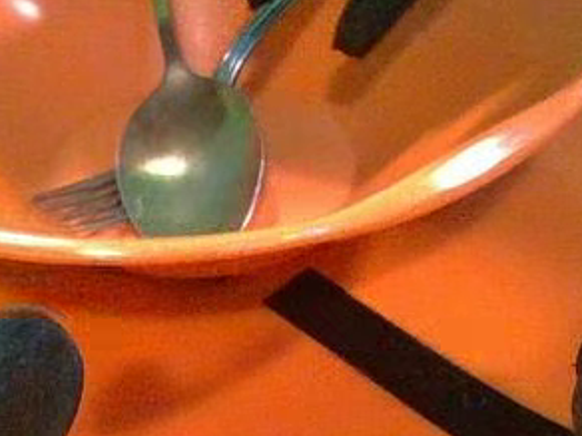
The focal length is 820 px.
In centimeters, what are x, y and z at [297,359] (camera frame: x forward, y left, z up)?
(17.5, -0.1, -3.1)

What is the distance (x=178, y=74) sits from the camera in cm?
21.9

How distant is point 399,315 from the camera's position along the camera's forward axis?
0.184 metres

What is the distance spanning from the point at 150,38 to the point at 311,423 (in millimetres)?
131

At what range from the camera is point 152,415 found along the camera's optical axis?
164 mm

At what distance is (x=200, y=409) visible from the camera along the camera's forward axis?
165 millimetres

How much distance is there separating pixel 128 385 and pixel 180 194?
0.053 m

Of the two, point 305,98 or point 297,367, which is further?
point 305,98

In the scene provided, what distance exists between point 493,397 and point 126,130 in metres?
0.116

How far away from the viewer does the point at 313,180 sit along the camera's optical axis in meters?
0.217

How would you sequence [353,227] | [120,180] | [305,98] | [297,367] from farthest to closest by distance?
1. [305,98]
2. [120,180]
3. [297,367]
4. [353,227]

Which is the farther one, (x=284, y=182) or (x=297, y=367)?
(x=284, y=182)

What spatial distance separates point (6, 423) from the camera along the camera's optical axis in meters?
0.077

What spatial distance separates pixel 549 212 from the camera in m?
0.202

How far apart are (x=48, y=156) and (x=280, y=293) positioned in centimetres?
7.6

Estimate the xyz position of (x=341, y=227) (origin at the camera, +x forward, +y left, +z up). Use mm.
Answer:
(123, -7, -2)

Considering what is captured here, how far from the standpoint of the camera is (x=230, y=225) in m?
0.202

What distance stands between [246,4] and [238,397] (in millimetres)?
126

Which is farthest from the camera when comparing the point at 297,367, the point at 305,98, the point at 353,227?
the point at 305,98

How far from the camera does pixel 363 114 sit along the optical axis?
0.749ft

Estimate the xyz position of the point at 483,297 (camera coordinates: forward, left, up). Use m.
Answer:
(0.186, -0.044, -0.018)

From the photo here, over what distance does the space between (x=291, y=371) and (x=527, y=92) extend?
0.263ft
